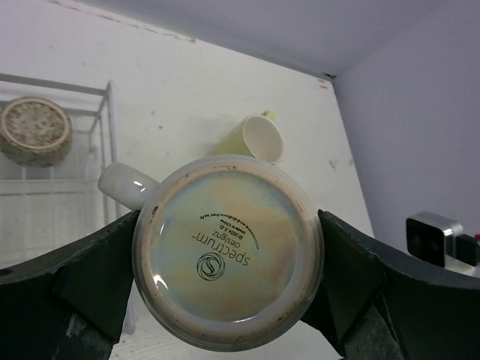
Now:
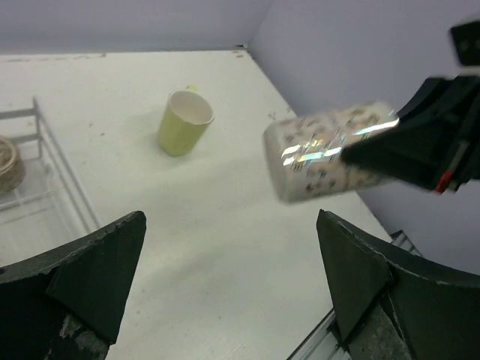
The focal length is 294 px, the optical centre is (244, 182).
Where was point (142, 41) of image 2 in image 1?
[236, 38]
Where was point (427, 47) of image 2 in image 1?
out of view
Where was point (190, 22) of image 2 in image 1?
[291, 36]
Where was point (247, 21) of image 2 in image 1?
[346, 55]
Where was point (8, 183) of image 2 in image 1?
[48, 160]
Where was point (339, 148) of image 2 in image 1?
hidden
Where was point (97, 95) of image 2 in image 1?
[170, 82]
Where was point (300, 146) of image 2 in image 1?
hidden
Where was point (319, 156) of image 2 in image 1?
hidden
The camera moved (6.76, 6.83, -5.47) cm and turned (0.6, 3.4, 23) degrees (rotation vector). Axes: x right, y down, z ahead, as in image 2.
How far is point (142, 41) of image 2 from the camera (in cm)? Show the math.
In image 1: (236, 38)
Lens distortion: small
Without the rotation = (236, 38) rotated by (-0.6, -3.4, -23) degrees = (164, 59)
Shift in x = 164 - 142 = 22 px
Pixels from centre = 164 - 244 = -80 px
Depth = (focal length * move right - pixels from centre * move ahead) / shift = (294 * 6.76 - (-80) * (-5.47)) / 22 = (1987.44 - 437.6) / 22 = 1549.84 / 22 = 70.4 cm
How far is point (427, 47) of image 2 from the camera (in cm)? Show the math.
In image 1: out of view, so can't triangulate
Depth by eye ~ 62.9 cm
